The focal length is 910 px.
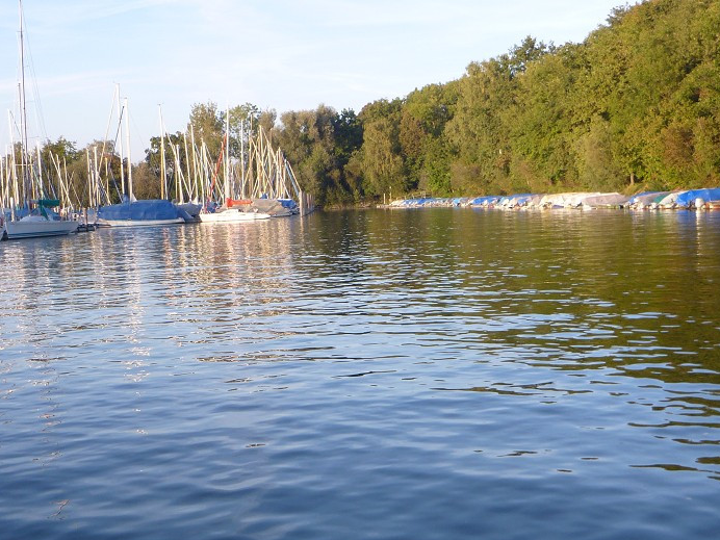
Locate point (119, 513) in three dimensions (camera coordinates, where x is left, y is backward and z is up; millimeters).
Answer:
(2564, -9713, -2595)

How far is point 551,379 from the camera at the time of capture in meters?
15.4

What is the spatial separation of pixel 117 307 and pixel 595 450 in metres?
20.9

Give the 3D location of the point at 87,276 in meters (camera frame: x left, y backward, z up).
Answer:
(12.52, -42.22, -0.30)

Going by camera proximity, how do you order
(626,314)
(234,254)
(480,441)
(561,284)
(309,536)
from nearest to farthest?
1. (309,536)
2. (480,441)
3. (626,314)
4. (561,284)
5. (234,254)

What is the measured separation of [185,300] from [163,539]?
22119 millimetres

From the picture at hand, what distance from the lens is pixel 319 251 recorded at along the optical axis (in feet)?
179

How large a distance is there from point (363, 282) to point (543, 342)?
15591mm

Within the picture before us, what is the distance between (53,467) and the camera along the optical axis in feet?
37.9

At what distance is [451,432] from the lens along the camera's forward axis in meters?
12.4

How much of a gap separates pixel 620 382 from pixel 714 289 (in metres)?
12.1

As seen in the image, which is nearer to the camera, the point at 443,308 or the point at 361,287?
the point at 443,308

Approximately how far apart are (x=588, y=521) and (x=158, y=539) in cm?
418

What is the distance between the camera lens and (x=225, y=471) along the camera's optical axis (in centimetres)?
1101

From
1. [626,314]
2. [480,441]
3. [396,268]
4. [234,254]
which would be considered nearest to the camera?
[480,441]

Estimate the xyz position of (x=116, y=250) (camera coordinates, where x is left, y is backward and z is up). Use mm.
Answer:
(17399, -65457, 1398)

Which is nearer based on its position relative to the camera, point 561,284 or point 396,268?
point 561,284

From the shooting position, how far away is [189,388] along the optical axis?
633 inches

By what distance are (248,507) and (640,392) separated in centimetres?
711

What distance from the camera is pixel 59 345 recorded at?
70.8 feet

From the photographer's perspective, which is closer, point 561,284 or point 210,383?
point 210,383

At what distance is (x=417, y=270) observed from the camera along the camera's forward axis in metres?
38.2

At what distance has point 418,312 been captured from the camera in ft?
81.0
